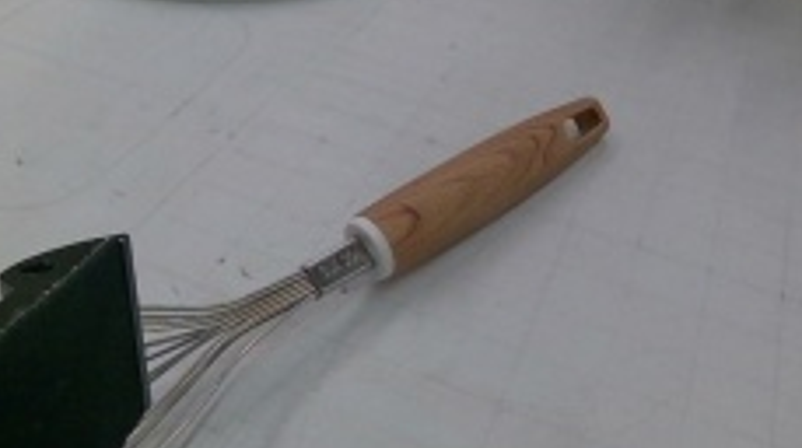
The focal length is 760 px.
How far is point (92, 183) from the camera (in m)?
0.252
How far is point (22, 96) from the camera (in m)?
0.283
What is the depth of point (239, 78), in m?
0.306
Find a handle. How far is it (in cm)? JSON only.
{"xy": [478, 183], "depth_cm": 24.4}
